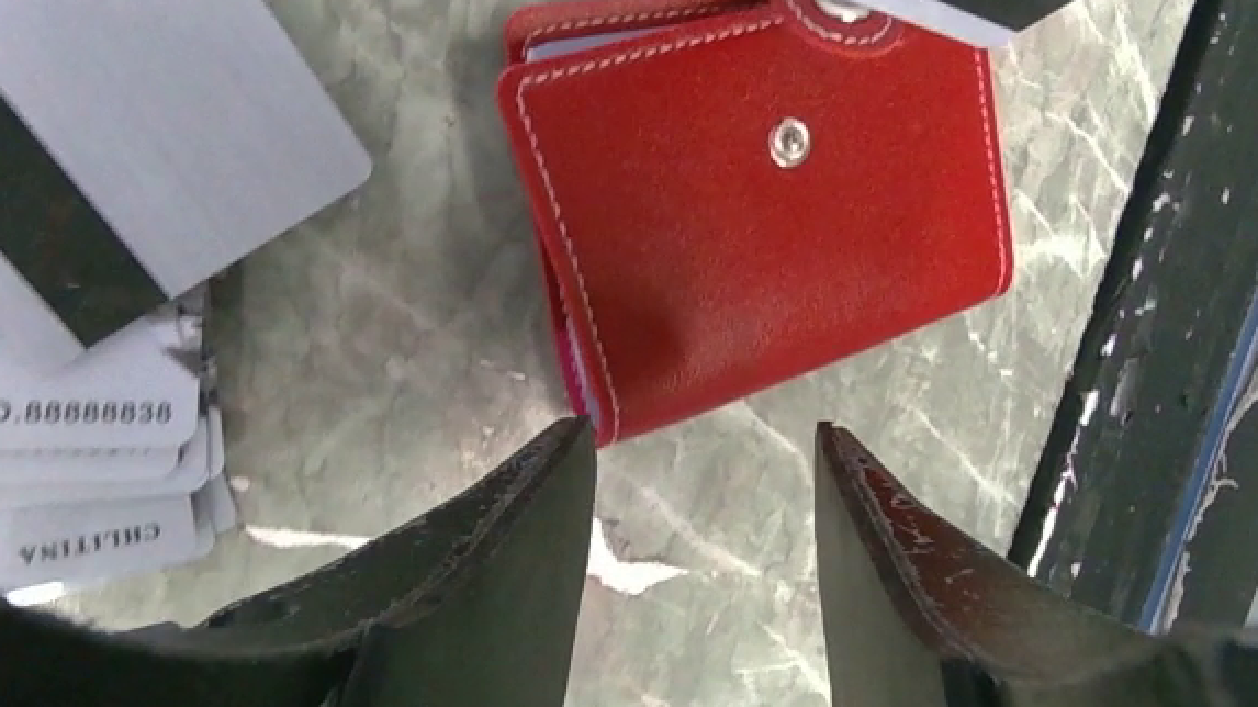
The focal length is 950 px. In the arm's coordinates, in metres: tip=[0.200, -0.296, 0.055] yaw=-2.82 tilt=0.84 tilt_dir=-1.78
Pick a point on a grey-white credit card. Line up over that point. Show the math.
Grey-white credit card: at (69, 86)
Where the gripper would land: (639, 407)
Offset right in the picture ≈ -0.080 m
Offset up in the picture ≈ 0.053 m
Picture right, in the arm's axes = (cos(yaw), sin(yaw)) = (cos(-2.82), sin(-2.82)) = (-0.949, -0.316)
Picture up, in the arm's axes = (-sin(yaw), cos(yaw)) = (0.316, -0.949)
Move = offset right * picture right + offset up * picture up = -0.080 * (-0.949, -0.316) + 0.053 * (0.316, -0.949) = (0.093, -0.025) m
Goal = tip + move = (0.200, -0.296) + (0.093, -0.025) = (0.293, -0.321) m
Distance to move = sqrt(0.093^2 + (-0.025)^2) = 0.096 m
Lined up before moving (within 0.02 m)? 0.096 >= 0.02, so no
